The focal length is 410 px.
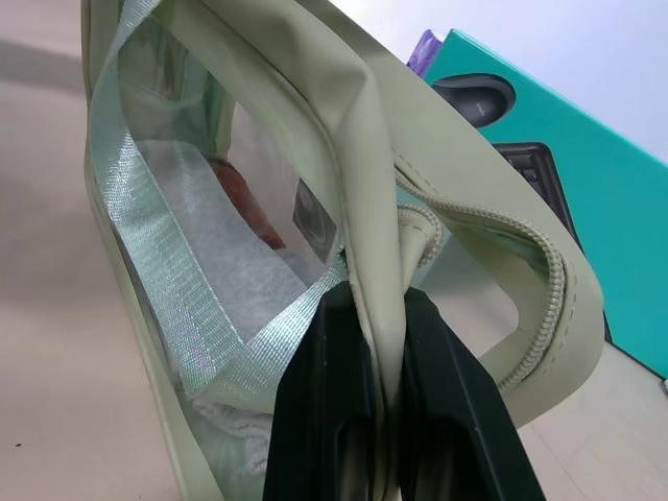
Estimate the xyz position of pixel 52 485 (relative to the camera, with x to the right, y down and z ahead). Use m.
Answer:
(-0.105, 0.089, 0.153)

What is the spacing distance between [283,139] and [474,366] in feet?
0.236

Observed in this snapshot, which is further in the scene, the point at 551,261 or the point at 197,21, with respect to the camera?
the point at 197,21

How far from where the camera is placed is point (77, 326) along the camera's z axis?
0.197 m

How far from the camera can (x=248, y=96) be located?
0.372ft

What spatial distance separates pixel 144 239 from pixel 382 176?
0.135 m

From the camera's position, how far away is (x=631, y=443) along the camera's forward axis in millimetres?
321

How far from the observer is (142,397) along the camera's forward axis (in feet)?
0.617

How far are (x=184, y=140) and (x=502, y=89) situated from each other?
278 mm

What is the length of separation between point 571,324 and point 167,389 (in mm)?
174

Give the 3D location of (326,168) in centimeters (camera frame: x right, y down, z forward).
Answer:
(-0.1, -1.9, 9.8)

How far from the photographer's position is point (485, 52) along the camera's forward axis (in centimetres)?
34.9

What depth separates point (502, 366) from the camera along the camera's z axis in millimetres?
84

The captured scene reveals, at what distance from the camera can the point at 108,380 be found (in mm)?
187

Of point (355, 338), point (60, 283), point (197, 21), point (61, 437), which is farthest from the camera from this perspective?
point (60, 283)

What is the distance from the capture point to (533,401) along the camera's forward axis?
8.5 centimetres

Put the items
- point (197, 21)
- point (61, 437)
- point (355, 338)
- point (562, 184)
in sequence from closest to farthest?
point (355, 338)
point (197, 21)
point (61, 437)
point (562, 184)

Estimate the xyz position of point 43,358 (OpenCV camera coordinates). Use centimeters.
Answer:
(-12.8, 4.9, 18.1)

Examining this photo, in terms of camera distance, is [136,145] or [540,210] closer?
[540,210]

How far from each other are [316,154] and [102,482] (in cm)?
15.6

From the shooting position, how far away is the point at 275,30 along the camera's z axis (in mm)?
105

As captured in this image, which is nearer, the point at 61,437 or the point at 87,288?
the point at 61,437

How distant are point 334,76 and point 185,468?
16.8cm
